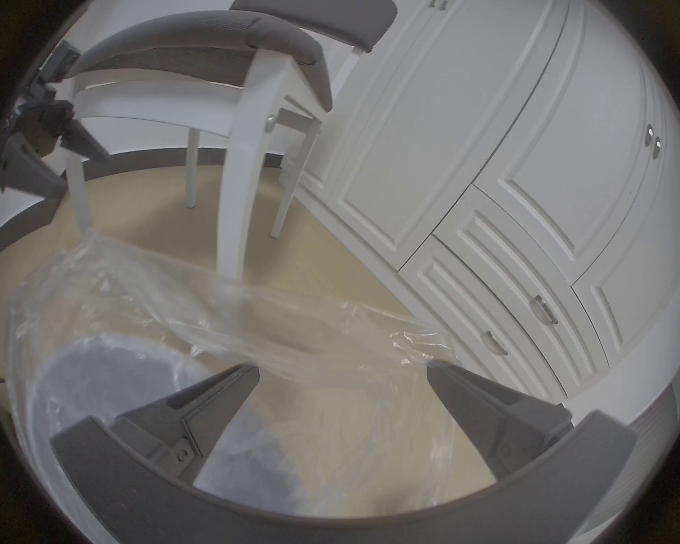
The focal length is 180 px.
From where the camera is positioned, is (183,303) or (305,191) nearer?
(183,303)

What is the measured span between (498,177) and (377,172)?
36.8cm

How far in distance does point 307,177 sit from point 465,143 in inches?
24.88

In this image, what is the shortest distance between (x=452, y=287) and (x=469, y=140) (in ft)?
1.39

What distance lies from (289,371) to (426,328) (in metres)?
0.48

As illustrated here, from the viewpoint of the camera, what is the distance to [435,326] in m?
0.58

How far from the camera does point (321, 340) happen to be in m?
0.42

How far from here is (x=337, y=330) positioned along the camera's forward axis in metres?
0.45

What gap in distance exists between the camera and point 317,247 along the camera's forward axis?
0.66 metres

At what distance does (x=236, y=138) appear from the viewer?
10.7cm

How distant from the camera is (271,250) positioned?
54.5 centimetres

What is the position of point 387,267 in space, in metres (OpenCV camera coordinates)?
(0.170, -0.020, 0.654)

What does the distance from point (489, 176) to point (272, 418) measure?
723mm

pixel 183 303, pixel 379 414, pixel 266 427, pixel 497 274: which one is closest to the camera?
pixel 266 427

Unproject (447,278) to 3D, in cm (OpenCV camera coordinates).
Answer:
(32.8, 1.6, 51.5)

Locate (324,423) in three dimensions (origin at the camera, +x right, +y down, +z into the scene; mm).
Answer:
(-30, 285, 287)

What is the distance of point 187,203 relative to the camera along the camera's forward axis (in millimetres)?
484

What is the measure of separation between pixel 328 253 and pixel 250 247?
0.904ft

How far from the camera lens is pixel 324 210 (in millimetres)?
764

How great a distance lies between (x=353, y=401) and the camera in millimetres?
342

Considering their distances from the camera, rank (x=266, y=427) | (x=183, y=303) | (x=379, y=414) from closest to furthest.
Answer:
1. (x=266, y=427)
2. (x=183, y=303)
3. (x=379, y=414)

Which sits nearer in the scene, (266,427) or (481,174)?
(266,427)
